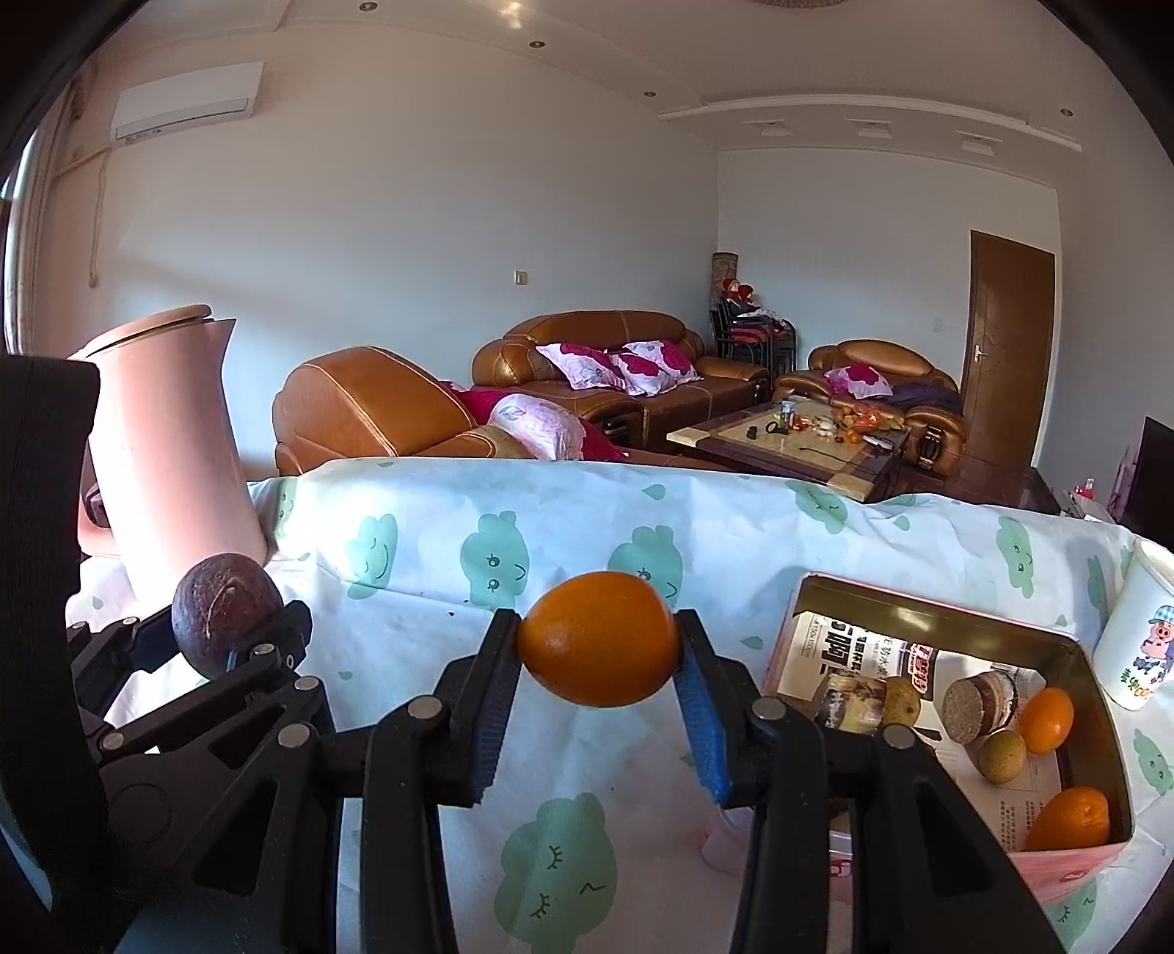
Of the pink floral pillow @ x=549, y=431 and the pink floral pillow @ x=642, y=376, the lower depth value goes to the pink floral pillow @ x=549, y=431.
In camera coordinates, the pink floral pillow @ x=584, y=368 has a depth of 2.305 m.
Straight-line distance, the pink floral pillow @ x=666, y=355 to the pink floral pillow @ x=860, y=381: 1.538 m.
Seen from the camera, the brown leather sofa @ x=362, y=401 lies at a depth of 1.036 m.
